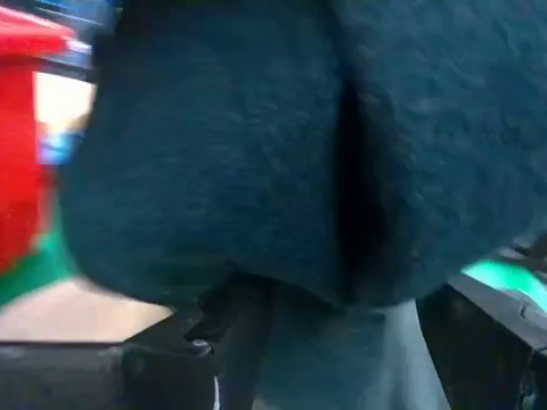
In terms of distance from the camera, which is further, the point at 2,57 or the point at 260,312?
the point at 2,57

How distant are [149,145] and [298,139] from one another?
0.032 meters

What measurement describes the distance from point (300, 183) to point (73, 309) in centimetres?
27.3

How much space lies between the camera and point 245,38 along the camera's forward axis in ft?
0.237

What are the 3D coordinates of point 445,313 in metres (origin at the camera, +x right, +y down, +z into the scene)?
(0.038, 0.024, 0.080)

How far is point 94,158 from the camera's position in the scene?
0.277 ft

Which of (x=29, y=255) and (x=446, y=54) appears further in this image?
(x=29, y=255)

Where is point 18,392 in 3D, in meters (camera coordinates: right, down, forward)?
(-0.025, 0.019, 0.038)

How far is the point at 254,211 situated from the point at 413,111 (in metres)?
0.038

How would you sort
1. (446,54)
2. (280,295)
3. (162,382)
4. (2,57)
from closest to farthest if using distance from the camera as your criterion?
(162,382)
(446,54)
(280,295)
(2,57)

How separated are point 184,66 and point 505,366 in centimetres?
8.1

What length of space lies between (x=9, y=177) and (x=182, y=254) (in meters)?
0.305

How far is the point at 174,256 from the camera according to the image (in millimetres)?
87

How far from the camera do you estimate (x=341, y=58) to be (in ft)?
0.223

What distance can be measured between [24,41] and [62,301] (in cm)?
19.4

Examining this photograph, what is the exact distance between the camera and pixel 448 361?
7.7 cm

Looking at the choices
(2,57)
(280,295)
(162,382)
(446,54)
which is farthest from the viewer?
(2,57)

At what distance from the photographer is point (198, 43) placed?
2.92 inches

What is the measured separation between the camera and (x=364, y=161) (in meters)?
0.073

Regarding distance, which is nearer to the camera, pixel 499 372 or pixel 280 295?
pixel 499 372

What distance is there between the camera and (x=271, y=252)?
0.085m

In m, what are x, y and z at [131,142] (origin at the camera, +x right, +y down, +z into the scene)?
(-0.030, -0.013, 0.081)

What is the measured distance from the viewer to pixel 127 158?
8.2 cm
